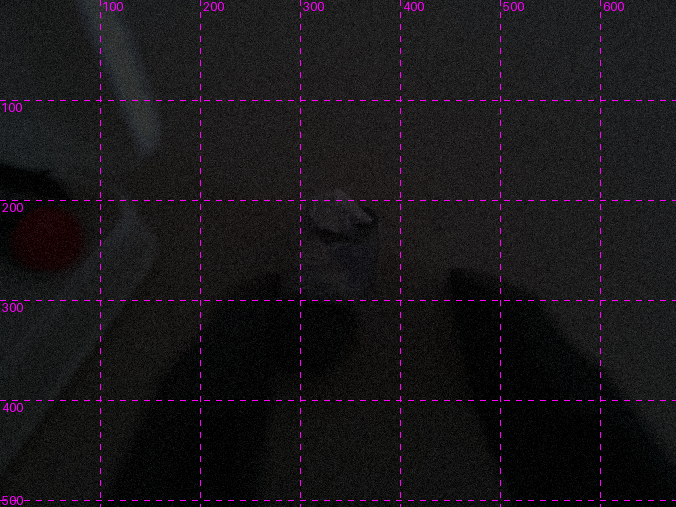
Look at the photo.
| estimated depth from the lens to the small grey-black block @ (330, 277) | 0.093 meters |
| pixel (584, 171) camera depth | 0.119 meters |
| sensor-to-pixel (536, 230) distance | 0.108 meters |
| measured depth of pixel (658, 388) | 0.083 meters |
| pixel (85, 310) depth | 0.096 meters |
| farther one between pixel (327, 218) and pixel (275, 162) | pixel (275, 162) |
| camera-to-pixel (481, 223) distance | 0.111 meters |
